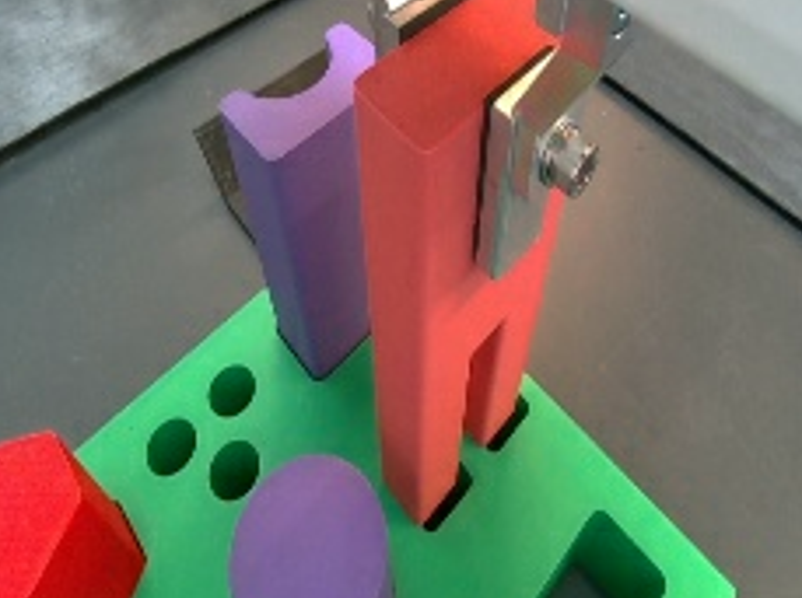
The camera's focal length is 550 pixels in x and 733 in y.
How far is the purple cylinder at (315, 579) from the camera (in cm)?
16.7
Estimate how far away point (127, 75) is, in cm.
44.3
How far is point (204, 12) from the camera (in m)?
0.472
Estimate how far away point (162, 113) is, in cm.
43.7
